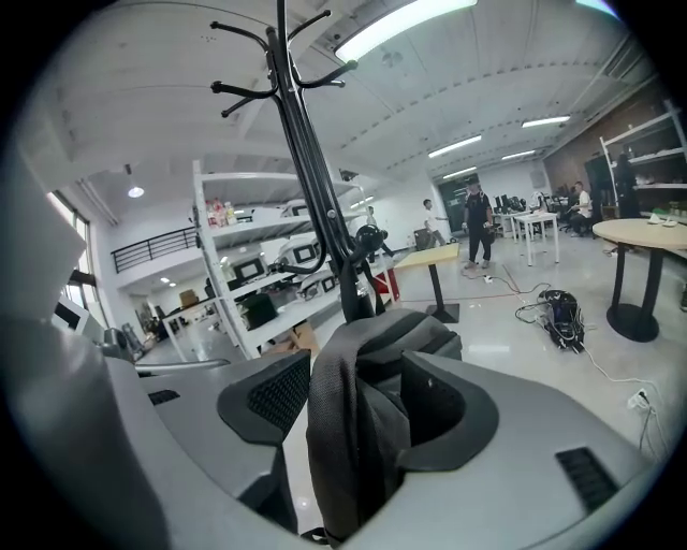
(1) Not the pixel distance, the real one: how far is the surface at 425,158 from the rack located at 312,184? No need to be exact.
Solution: Looks like 498 cm.
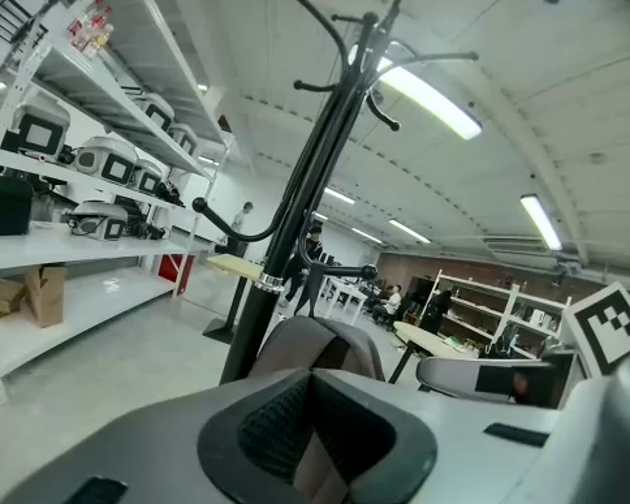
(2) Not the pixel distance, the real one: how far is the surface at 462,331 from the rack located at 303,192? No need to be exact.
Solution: Looks like 467 cm.
